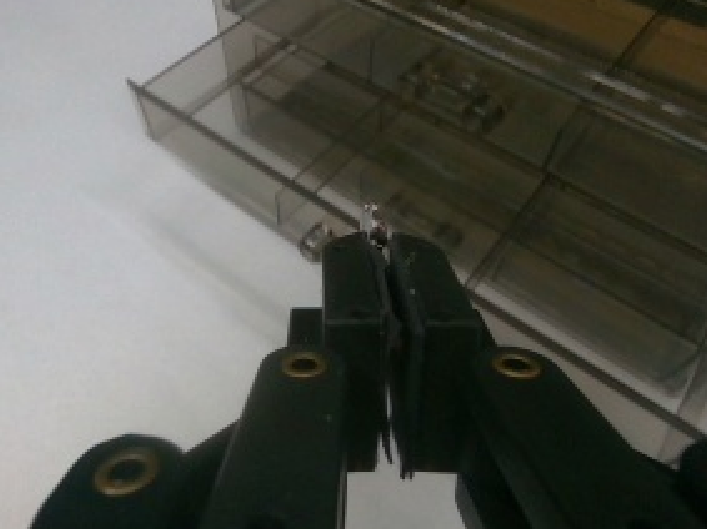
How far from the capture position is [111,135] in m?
0.28

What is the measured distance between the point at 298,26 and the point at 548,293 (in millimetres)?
149

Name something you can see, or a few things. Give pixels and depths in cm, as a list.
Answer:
- bottom drawer (271, 113): 25.8 cm

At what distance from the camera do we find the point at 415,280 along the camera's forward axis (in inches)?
3.43

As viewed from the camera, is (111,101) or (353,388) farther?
(111,101)

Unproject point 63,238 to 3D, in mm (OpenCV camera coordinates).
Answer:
(-135, -12, 245)

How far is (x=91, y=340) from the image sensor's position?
0.22m

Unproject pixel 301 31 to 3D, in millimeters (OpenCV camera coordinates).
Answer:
(-21, -91, 208)

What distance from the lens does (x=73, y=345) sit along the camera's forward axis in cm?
21.7

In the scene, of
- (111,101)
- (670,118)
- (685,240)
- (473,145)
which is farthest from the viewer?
(111,101)

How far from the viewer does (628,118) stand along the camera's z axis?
0.15m

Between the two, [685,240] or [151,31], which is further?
[151,31]

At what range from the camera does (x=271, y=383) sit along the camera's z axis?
6.8cm

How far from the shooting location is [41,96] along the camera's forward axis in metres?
0.30

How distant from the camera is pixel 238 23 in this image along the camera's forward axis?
0.23m

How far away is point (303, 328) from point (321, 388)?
22mm

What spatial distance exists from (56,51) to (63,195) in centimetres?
12.3

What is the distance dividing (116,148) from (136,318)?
0.343 ft
